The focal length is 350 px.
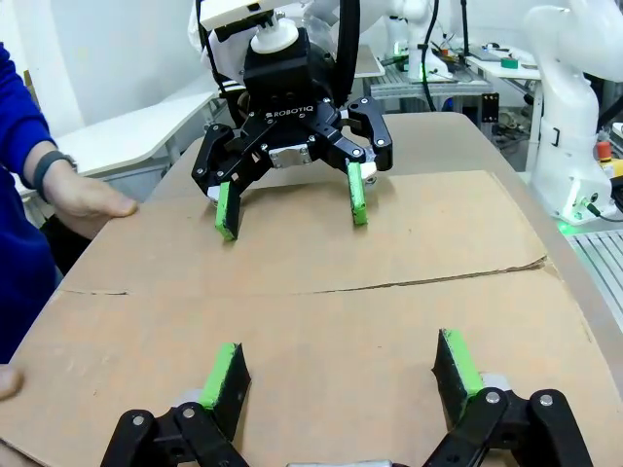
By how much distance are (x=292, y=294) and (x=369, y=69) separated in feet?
5.071

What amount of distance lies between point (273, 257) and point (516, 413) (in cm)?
17.3

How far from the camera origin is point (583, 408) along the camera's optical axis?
0.376 ft

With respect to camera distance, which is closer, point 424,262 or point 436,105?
point 424,262

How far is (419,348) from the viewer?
0.534 ft

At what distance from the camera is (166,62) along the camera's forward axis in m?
2.118

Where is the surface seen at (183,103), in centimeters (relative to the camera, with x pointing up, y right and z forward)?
(52.0, -47.5, 110.5)

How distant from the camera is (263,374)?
162mm

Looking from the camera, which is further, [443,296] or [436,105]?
[436,105]

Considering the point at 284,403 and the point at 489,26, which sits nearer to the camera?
the point at 284,403

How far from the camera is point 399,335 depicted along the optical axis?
17.2 centimetres

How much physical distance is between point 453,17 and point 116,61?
7.750ft

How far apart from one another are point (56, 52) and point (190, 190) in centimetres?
145.2

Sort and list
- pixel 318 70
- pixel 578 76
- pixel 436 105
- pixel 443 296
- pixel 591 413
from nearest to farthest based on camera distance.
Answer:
pixel 591 413 < pixel 443 296 < pixel 318 70 < pixel 578 76 < pixel 436 105

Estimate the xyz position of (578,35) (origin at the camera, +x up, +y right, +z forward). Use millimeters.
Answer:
(335, 404, 360)

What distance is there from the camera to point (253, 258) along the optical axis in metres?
0.231

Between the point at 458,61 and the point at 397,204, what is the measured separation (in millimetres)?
2011

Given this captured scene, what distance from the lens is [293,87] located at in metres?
0.240

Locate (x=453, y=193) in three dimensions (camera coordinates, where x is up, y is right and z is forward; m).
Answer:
(0.045, 0.105, 0.259)

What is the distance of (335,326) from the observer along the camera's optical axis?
7.15 inches

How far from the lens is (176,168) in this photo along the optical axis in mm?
623

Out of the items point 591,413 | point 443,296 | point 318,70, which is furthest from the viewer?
point 318,70

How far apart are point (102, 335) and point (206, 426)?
14.1 cm
